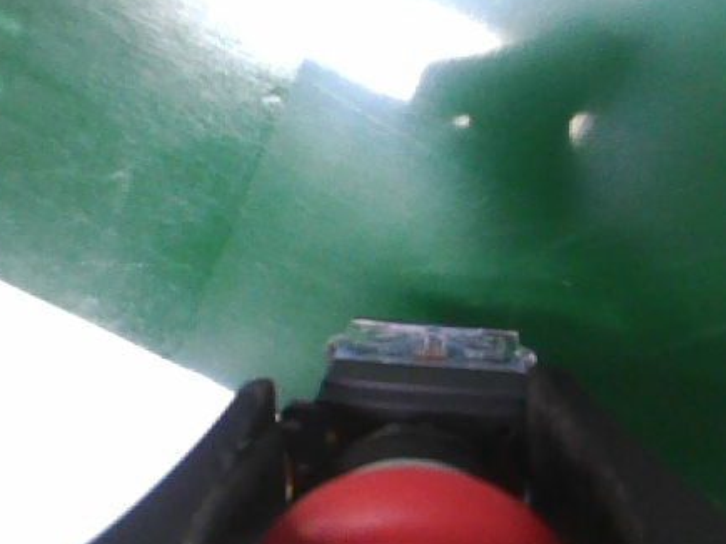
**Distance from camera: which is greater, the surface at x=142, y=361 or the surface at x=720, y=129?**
The surface at x=142, y=361.

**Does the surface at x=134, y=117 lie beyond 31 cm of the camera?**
Nope.

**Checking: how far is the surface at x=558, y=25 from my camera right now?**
16.8 cm.

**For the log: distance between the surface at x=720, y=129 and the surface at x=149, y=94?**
12.6 cm.

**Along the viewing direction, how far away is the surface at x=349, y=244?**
19.1 cm.

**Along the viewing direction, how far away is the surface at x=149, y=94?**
19.0 cm.

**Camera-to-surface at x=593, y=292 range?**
18.1 cm.

